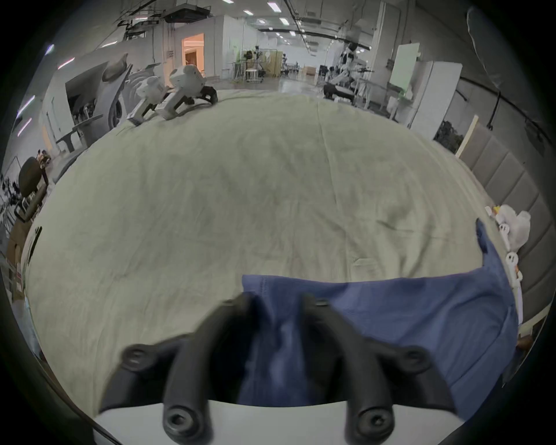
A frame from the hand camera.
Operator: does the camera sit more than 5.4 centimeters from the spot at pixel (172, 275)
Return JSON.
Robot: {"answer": true}
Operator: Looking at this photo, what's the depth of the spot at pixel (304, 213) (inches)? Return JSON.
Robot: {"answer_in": 6.8}
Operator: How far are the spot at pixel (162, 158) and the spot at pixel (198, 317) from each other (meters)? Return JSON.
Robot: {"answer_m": 0.265}
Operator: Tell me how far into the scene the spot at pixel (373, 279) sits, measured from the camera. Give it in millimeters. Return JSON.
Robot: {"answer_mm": 131}
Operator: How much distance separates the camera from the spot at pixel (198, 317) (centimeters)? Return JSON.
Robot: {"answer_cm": 10.2}
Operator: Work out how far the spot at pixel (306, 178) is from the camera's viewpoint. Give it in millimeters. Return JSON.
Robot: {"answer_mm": 209}
